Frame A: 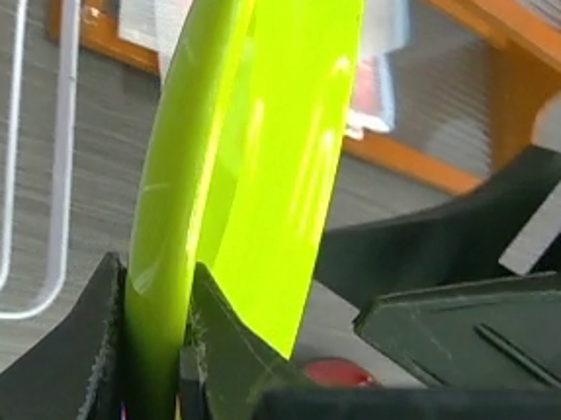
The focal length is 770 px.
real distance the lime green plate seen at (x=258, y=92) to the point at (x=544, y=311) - 11.3 centimetres
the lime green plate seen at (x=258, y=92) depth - 20.4 centimetres
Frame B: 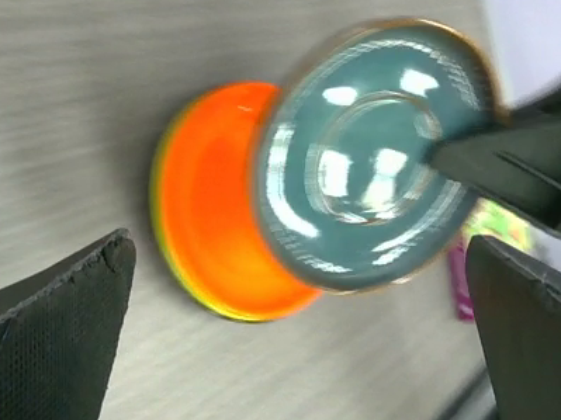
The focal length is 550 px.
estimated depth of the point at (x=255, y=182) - 23.6 centimetres
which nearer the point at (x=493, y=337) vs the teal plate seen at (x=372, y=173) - the point at (x=493, y=337)
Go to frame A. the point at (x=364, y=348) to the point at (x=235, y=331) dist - 48.6 centimetres
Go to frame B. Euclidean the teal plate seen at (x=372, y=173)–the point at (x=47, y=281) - 18.5 centimetres
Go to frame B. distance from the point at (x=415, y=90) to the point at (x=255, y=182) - 8.7 centimetres
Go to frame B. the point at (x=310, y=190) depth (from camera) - 25.6 centimetres
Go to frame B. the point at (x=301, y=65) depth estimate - 22.3 centimetres
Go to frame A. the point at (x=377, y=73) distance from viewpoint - 57.5 centimetres
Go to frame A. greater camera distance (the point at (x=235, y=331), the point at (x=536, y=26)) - the point at (x=536, y=26)
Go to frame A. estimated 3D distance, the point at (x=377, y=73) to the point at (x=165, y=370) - 49.4 centimetres
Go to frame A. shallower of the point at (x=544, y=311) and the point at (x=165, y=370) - the point at (x=165, y=370)
